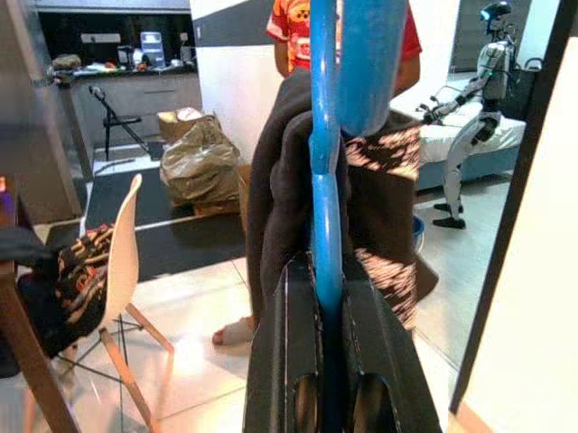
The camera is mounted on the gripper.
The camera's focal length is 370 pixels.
Work out which of the surface at (351, 419) and the surface at (277, 31) is closer to the camera. -> The surface at (351, 419)
what depth is the surface at (503, 317) at -> Approx. 872 mm
Depth reading at the surface at (552, 203)? -> Approx. 707 mm
